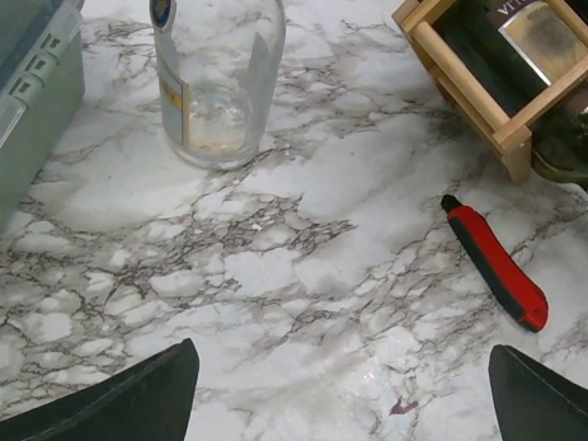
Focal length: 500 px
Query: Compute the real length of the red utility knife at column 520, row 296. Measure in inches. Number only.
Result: 6.3
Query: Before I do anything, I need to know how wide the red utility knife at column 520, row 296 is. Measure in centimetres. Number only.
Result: 3.2
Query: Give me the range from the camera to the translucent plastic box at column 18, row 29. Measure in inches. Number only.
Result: 11.7
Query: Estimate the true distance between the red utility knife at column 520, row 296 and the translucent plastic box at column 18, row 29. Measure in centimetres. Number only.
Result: 42.8
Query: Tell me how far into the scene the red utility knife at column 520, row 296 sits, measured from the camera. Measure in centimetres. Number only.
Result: 47.1
